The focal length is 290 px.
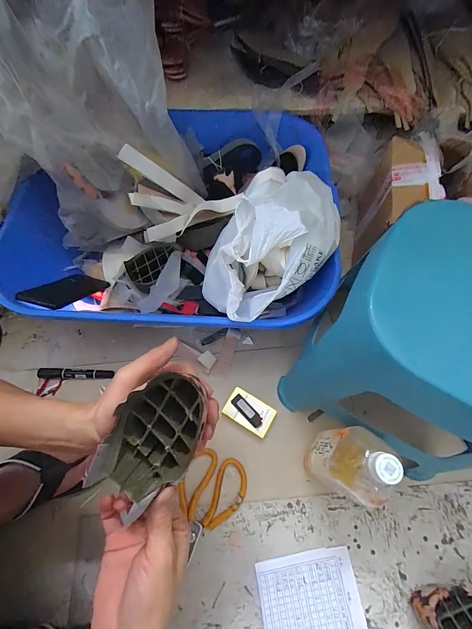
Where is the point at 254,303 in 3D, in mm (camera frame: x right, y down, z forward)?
(27, -16, 425)

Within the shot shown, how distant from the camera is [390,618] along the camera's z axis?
417mm

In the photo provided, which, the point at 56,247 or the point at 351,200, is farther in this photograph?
the point at 351,200

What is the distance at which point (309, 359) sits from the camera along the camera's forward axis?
1.534ft

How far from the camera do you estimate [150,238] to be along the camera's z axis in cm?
54.5

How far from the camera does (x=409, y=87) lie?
26.48 inches

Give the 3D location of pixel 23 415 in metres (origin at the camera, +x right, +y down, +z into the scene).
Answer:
(-0.211, 0.100, 0.284)

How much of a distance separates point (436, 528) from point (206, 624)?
0.393 metres

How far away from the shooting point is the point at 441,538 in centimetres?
45.7

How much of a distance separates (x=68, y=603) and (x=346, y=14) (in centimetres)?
119.4

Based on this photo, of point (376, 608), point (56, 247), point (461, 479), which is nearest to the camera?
point (376, 608)

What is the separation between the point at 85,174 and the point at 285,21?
0.751 m

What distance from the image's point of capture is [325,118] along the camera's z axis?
70.0 centimetres

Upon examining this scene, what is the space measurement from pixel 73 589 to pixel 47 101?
79.7cm

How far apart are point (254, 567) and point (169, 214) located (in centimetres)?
63.6

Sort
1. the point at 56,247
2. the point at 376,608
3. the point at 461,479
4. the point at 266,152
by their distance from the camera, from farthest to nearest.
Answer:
the point at 266,152, the point at 56,247, the point at 461,479, the point at 376,608

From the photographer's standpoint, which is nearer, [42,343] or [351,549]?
[351,549]

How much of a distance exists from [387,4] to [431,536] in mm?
1046

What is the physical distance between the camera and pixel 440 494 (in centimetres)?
48.4

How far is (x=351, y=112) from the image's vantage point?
690 millimetres

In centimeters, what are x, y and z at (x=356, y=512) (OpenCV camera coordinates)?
(20.3, 33.2, 47.3)

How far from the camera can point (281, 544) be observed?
0.457m
